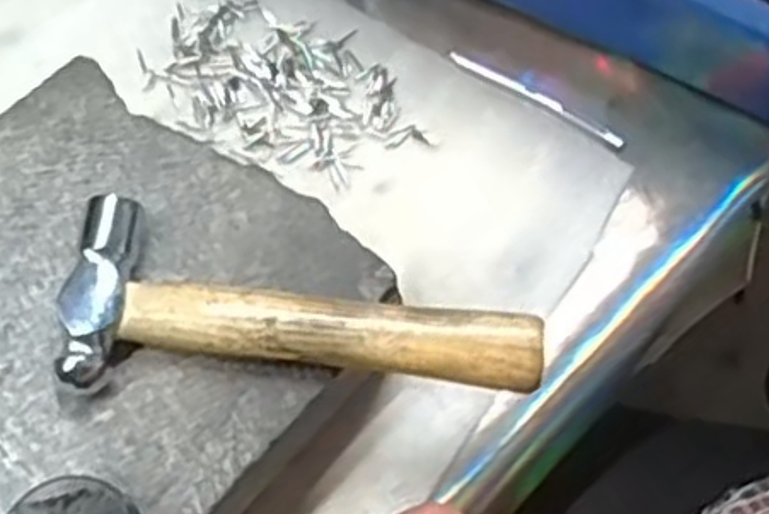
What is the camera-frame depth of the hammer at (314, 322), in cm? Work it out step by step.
Edge pixels: (58, 316), (541, 319)
Real size parallel to the image plane: about 15.6 cm
Apparent size = sqrt((541 - 58)^2 + (319 - 316)^2) = 483 px
Focal length: about 1000 px
Distance from the camera = focal length * real size / apparent size = 1000 * 15.6 / 483 = 32.3 cm
